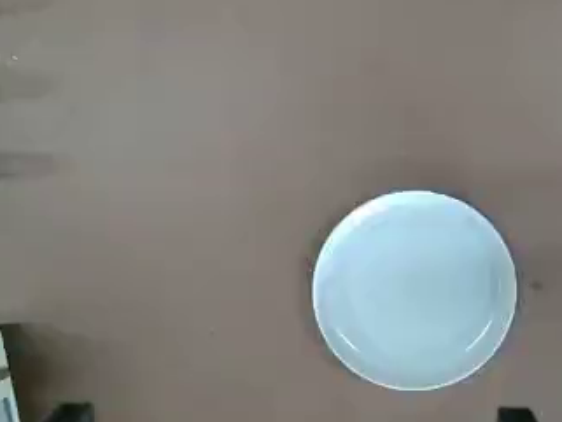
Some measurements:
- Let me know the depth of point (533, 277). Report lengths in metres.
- Looks like 0.619 metres.
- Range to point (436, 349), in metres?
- That's 0.625 metres.
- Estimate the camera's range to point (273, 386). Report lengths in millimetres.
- Looks like 655 millimetres.
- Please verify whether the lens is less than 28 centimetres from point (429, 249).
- No
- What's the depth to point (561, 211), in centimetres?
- Depth: 60.9 centimetres.
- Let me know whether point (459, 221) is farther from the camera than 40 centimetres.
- Yes
